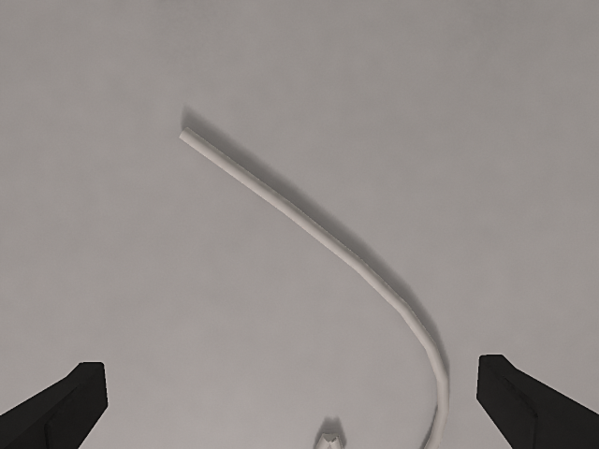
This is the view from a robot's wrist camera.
Prompt: Has point (x=153, y=152) got more than 30 cm of space between it and the camera?
Response: no

Prompt: Has point (x=211, y=310) got more than 30 cm of space between it and the camera?
Response: no

Prompt: Has point (x=19, y=205) got more than 40 cm of space between it and the camera?
Response: no

Prompt: Has point (x=304, y=57) got more than 30 cm of space between it and the camera?
Response: no

